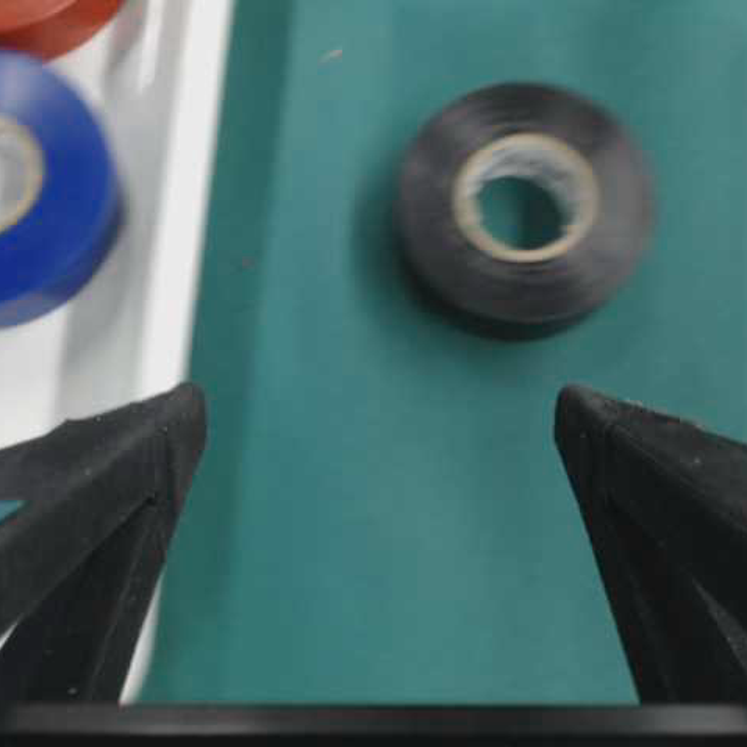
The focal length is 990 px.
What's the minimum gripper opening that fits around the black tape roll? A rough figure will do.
3 in
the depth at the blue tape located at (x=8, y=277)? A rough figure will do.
10 in
